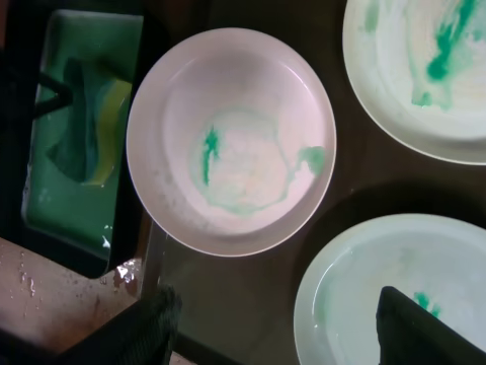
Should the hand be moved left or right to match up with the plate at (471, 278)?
Right
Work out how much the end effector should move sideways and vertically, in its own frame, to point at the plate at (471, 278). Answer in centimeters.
Right: 13.5 cm / down: 8.4 cm
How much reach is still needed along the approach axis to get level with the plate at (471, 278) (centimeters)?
10.7 cm
